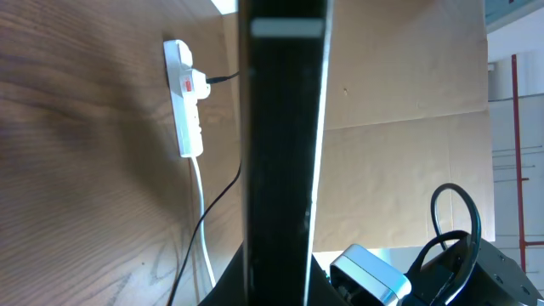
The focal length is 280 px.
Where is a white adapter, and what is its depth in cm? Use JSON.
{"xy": [189, 87], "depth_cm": 48.4}
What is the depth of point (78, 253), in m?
0.263
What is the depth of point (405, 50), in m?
0.851
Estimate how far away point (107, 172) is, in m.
0.315
